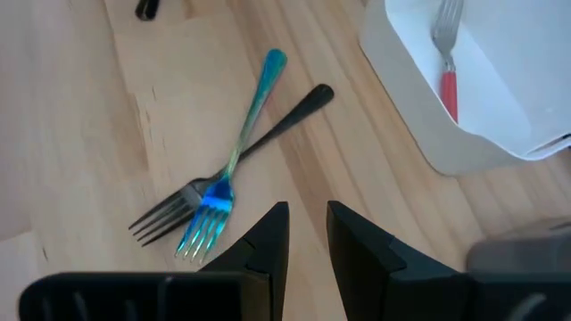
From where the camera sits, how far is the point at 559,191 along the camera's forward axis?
0.27 meters

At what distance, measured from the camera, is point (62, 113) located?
243 millimetres

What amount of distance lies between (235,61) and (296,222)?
0.527 feet

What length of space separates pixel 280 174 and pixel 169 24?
0.18m

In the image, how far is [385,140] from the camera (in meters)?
0.27

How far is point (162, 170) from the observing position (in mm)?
238

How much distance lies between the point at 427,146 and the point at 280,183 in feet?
0.45

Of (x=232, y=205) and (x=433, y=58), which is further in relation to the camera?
(x=433, y=58)

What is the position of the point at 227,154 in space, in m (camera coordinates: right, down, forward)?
(-0.048, -0.006, 0.248)

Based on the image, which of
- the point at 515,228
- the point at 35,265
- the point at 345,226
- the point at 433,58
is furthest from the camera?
the point at 433,58

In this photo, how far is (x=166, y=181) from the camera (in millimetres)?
236

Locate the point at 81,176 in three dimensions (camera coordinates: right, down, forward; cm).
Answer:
(-16.1, 1.2, 23.0)

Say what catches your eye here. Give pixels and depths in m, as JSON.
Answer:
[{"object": "crossed blue-teal fork", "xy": [234, 160], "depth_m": 0.244}]

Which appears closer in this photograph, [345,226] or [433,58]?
[345,226]

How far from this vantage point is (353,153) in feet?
0.86

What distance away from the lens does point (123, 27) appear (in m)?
0.27

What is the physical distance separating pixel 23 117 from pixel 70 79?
47 millimetres

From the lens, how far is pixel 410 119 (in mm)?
264
